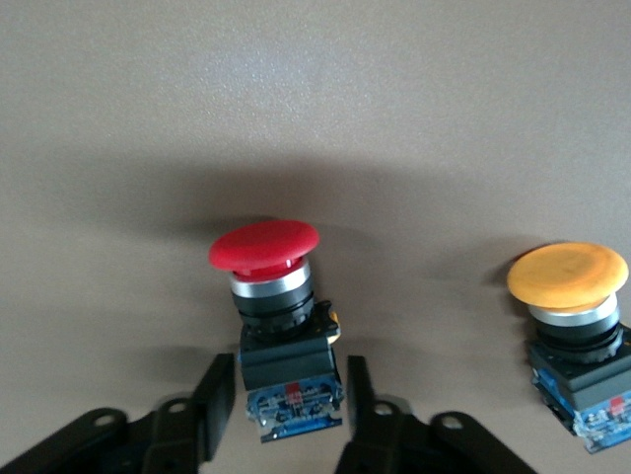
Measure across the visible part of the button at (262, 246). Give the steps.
True size ≈ 3.9 cm
Opposite edges: (208, 255), (320, 238)
Size in the image = sqrt((320 - 208)^2 + (255 - 238)^2) = 113 px
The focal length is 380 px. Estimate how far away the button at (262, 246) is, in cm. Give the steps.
Depth = focal length * true size / size in the image = 380 * 3.9 / 113 = 13.1 cm
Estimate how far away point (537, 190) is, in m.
0.155
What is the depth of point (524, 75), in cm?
14.4
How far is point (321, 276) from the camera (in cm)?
15.9
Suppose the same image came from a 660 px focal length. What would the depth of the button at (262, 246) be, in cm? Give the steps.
Depth = focal length * true size / size in the image = 660 * 3.9 / 113 = 22.8 cm
